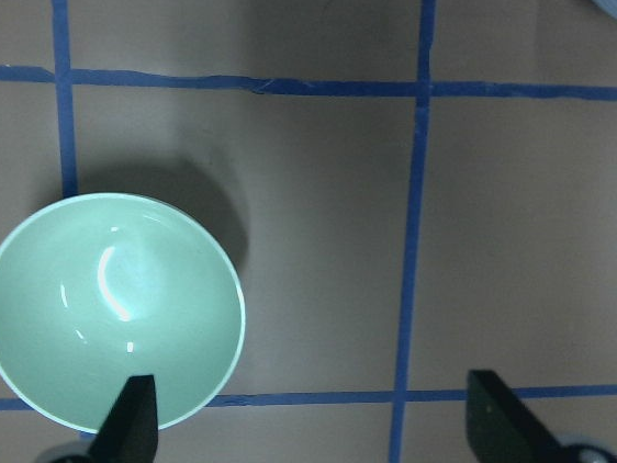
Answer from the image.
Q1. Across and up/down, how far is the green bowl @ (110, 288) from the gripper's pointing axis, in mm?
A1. You'd move 126mm to the left and 26mm down.

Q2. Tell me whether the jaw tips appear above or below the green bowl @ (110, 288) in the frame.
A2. The jaw tips appear below the green bowl @ (110, 288) in the frame.

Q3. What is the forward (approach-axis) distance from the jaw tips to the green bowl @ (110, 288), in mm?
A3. Close to 197mm.

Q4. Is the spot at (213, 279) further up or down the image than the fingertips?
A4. In the image, the spot at (213, 279) appears further up.

